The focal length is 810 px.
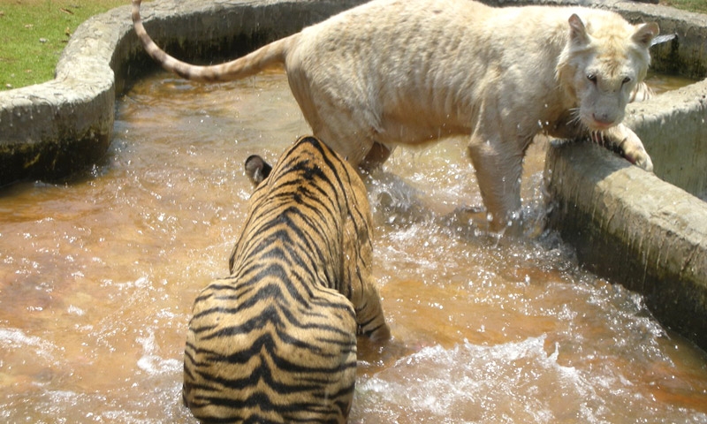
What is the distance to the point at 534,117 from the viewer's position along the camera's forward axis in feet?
17.0

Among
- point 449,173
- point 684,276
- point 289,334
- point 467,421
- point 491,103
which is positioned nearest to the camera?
point 289,334

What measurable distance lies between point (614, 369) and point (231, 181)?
3.36 metres

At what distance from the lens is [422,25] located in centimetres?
561

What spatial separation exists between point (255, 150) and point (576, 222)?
2939 millimetres

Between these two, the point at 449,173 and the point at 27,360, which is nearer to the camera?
the point at 27,360

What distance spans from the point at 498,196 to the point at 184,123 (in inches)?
133

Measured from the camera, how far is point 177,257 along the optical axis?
5.03m

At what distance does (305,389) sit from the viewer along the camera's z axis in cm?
282

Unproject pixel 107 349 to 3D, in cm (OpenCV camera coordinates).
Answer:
(-121, 67, 399)

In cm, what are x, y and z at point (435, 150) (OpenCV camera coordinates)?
(74, -56, 739)

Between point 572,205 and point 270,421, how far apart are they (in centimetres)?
313

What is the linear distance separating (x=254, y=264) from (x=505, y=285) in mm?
2396

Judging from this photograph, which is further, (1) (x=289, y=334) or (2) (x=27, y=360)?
(2) (x=27, y=360)

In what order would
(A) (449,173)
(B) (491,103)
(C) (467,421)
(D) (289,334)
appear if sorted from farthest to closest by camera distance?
1. (A) (449,173)
2. (B) (491,103)
3. (C) (467,421)
4. (D) (289,334)

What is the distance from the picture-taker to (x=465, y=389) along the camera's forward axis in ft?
12.6

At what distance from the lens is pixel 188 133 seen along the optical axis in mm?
7273

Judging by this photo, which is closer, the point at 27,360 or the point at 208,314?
the point at 208,314

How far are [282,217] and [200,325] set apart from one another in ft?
1.76

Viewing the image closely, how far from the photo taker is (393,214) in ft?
19.8

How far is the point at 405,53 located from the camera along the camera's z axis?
5.61 m

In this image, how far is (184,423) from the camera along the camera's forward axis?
3408 millimetres

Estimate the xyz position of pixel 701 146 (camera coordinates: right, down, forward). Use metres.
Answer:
(2.59, -0.49, 6.05)
